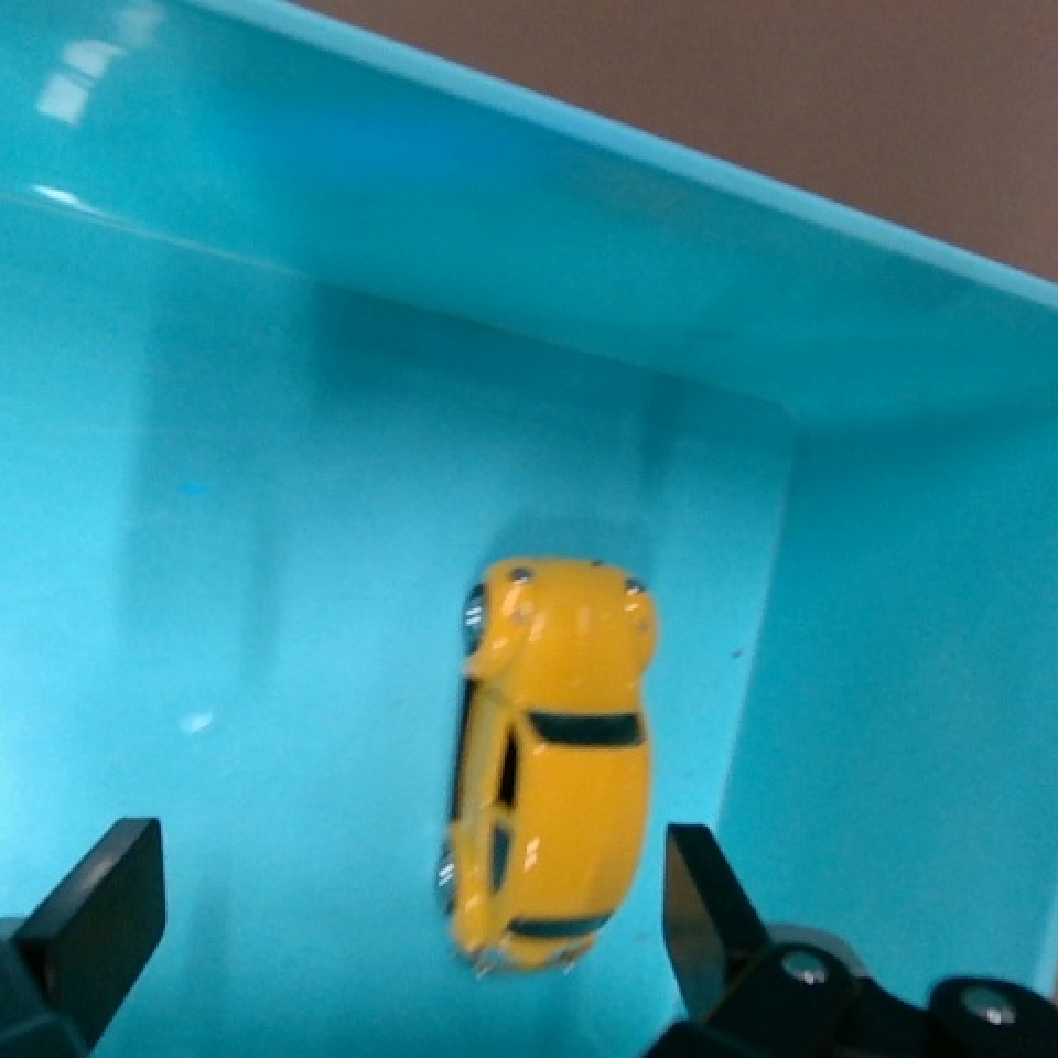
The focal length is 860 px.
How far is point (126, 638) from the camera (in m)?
0.200
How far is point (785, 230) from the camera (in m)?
0.138
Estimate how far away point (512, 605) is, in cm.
20.7
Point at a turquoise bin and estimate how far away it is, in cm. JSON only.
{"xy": [201, 329], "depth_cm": 19.9}
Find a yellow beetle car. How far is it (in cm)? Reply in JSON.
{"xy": [545, 836], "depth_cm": 19.4}
